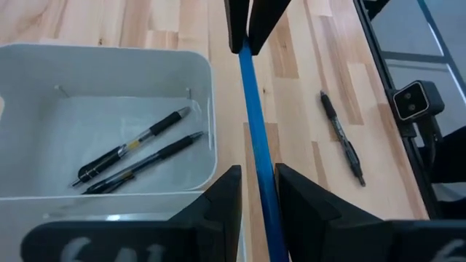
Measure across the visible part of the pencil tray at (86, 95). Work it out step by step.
Real span: about 13.2 cm
Edge pixels: (108, 48), (108, 176)
Span in the image = 176 - 48 = 128 px
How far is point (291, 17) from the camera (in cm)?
40.1
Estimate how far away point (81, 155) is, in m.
0.255
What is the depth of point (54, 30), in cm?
31.7
